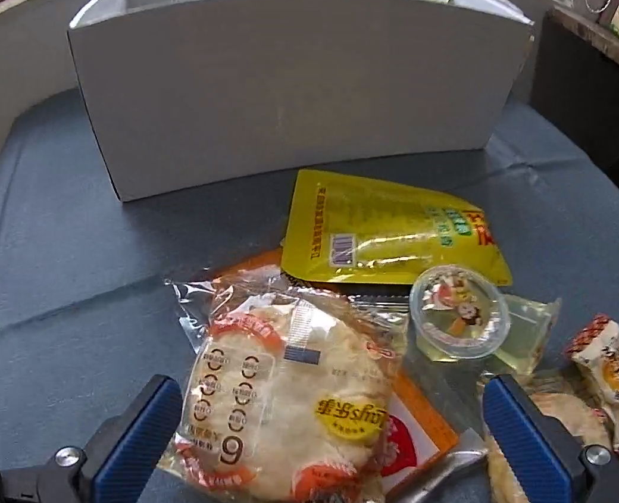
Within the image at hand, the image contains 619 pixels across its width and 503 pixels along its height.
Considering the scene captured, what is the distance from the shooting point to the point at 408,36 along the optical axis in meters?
0.18

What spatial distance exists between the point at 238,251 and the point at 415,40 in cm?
15.9

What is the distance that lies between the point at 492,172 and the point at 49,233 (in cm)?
32.4

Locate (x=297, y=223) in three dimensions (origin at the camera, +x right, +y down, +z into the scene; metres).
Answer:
(-0.007, -0.015, 0.194)

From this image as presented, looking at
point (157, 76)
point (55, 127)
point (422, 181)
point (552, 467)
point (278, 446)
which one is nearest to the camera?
point (552, 467)

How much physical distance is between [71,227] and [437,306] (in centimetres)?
21.8

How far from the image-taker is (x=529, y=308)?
0.14 meters

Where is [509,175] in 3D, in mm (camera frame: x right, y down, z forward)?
(159, -63, 258)

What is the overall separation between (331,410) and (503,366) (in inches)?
3.74

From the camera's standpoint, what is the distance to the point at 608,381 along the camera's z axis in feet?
0.44

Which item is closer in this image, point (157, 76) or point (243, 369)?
point (243, 369)

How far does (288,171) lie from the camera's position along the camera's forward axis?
237 mm

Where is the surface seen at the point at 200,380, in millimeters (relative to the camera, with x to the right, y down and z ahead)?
(-41, 47, 125)

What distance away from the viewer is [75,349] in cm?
15.2

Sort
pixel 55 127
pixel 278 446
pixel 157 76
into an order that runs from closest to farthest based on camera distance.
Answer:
pixel 278 446, pixel 157 76, pixel 55 127

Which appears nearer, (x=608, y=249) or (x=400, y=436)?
(x=400, y=436)

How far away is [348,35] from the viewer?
6.78 inches

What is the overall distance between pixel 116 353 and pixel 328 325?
0.343 ft

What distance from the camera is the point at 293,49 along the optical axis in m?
0.17

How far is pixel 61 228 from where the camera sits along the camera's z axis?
199 millimetres

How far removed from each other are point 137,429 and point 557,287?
0.764 ft

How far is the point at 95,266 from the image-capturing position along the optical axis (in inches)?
7.21

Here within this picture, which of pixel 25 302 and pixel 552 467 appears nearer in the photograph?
pixel 552 467
